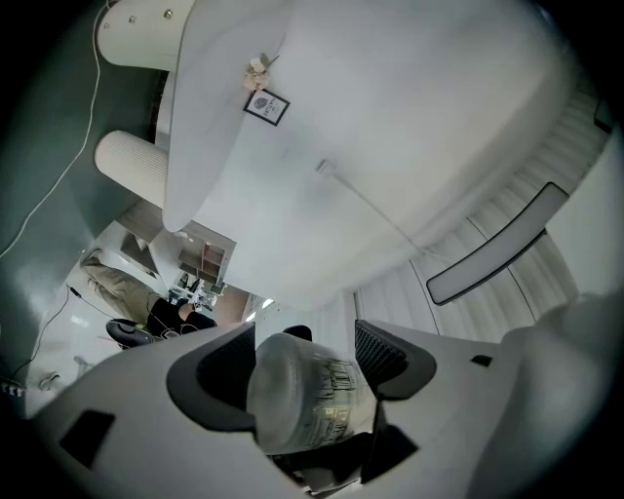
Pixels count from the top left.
Of the spot at pixel x=347, y=170 and the spot at pixel x=358, y=212, the one nearer the lens is the spot at pixel x=347, y=170.
The spot at pixel x=323, y=331 appears at a camera distance of 203 centimetres.
From where the picture was taken, the spot at pixel x=330, y=337 is about 186 centimetres away.
Of the pair the spot at pixel x=389, y=182 and the spot at pixel x=292, y=259, the one farther out is the spot at pixel x=292, y=259.
The spot at pixel x=428, y=172 is at a depth of 77 centimetres.
The distance from the spot at pixel x=347, y=170 to the spot at pixel x=358, y=212 is 34 centimetres.
distance from the spot at pixel x=389, y=182 to the spot at pixel x=428, y=172 is roughly 30 centimetres
